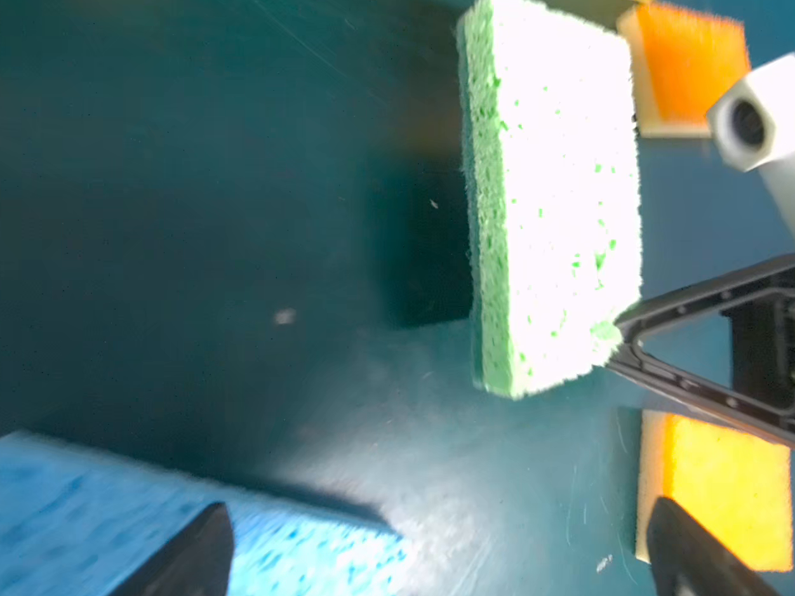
To get the blue sponge at (61, 515) sliding toward the green sponge at (552, 166), which side of it do I hit, left or right, camera view?
Answer:
left
Consider two statements: the small orange sponge at (687, 47) is to the right of the blue sponge at (61, 515), and the small orange sponge at (687, 47) is to the left of the blue sponge at (61, 515). Which statement fails, the second claim or the first claim?
Answer:
the second claim
Suppose a caption reads 'the small orange sponge at (687, 47) appears on the right side of the green sponge at (552, 166)'. Is the caption correct?
Answer:
yes
In a re-render with exponential distance fog, which would show weaker contrast, the blue sponge at (61, 515) or the small orange sponge at (687, 47)?
Answer:
the small orange sponge
